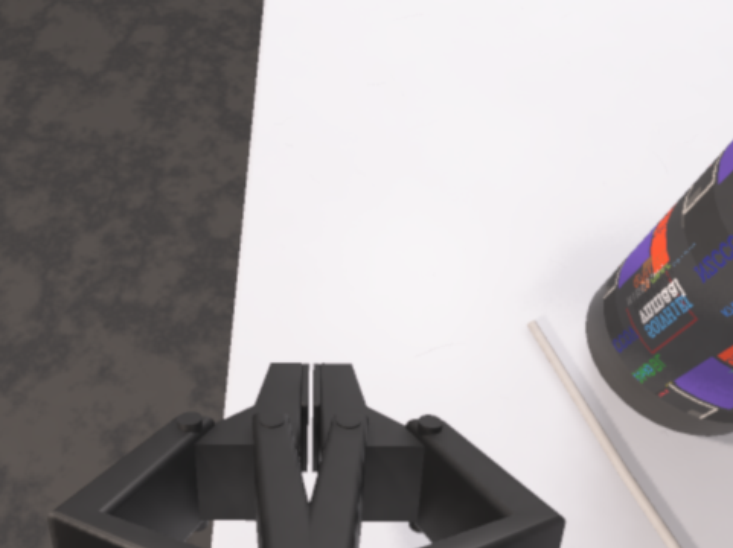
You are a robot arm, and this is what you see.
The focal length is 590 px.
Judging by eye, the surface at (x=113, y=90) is 122.7cm from the camera.
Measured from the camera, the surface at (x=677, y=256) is 17.5cm away.
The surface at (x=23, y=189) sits 107.4cm from the camera.
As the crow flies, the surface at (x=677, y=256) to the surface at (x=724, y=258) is 1.7cm.
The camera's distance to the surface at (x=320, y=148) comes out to 26.1cm.
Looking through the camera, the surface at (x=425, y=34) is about 30.8cm away.
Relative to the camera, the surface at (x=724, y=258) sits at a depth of 15.8cm.
